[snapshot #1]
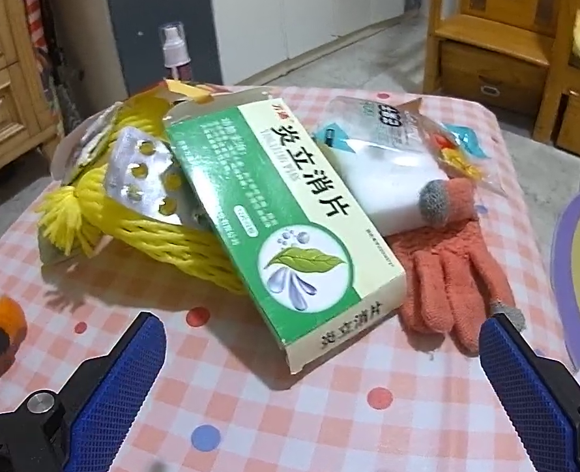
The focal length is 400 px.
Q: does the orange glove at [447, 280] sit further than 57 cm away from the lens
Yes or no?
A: no
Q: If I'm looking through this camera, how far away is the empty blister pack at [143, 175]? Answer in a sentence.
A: The empty blister pack at [143, 175] sits 22.3 cm from the camera.
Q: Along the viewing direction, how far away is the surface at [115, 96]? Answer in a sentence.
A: Seen from the camera, the surface at [115, 96] lies at a depth of 116.3 cm.
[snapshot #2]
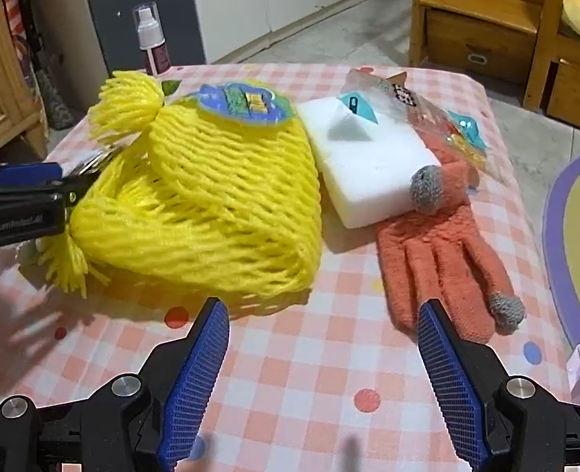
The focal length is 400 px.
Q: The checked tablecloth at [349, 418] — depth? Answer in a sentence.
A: From the lens, the checked tablecloth at [349, 418] is about 17.7 cm away.
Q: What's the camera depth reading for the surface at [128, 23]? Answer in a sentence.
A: From the lens, the surface at [128, 23] is about 100.9 cm away.
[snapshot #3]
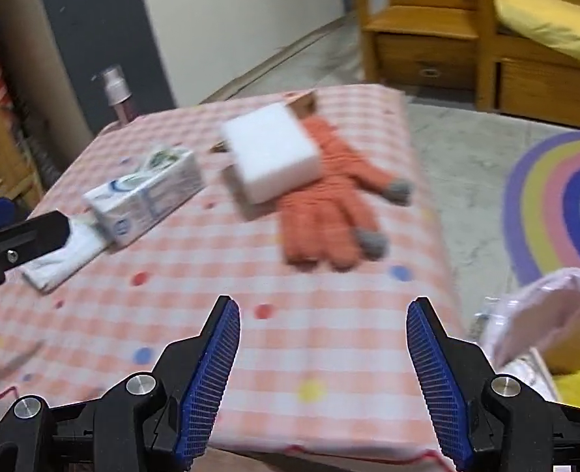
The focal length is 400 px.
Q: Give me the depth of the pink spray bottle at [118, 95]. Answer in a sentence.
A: The pink spray bottle at [118, 95] lies at roughly 55.1 cm from the camera.
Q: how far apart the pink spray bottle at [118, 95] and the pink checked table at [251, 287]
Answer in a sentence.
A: As the crow flies, the pink spray bottle at [118, 95] to the pink checked table at [251, 287] is 43.6 cm.
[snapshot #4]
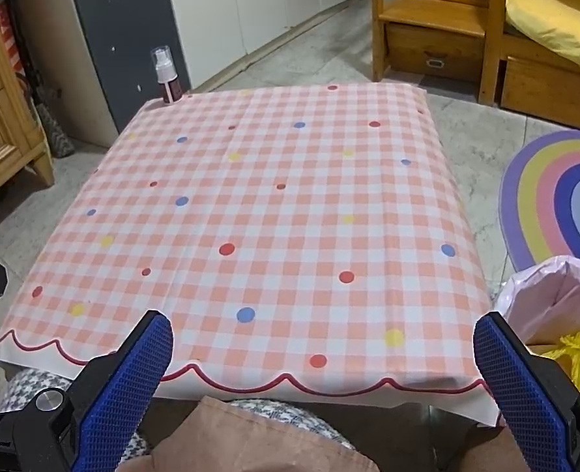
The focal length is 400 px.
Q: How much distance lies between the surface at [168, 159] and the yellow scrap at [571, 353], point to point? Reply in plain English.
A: Straight-line distance, the surface at [168, 159] to the yellow scrap at [571, 353]: 66.2 cm.
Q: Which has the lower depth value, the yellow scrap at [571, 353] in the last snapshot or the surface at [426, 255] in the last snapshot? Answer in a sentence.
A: Out of the yellow scrap at [571, 353] in the last snapshot and the surface at [426, 255] in the last snapshot, closest to the camera is the surface at [426, 255] in the last snapshot.
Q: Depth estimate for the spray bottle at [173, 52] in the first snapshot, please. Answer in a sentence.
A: The spray bottle at [173, 52] in the first snapshot appears at a camera distance of 46.1 cm.
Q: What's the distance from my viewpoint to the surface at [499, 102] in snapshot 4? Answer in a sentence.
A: The surface at [499, 102] in snapshot 4 is at a depth of 128.7 cm.
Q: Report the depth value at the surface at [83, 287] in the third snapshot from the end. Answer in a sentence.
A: In camera coordinates, the surface at [83, 287] in the third snapshot from the end has a depth of 22.0 cm.
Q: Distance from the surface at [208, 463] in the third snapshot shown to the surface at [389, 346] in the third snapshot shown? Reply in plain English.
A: Straight-line distance, the surface at [389, 346] in the third snapshot shown to the surface at [208, 463] in the third snapshot shown: 12.6 cm.
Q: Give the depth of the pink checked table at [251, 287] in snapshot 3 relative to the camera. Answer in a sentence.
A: In camera coordinates, the pink checked table at [251, 287] in snapshot 3 has a depth of 28.4 cm.
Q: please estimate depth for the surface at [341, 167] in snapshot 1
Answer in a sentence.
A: The surface at [341, 167] in snapshot 1 sits 24.2 cm from the camera.
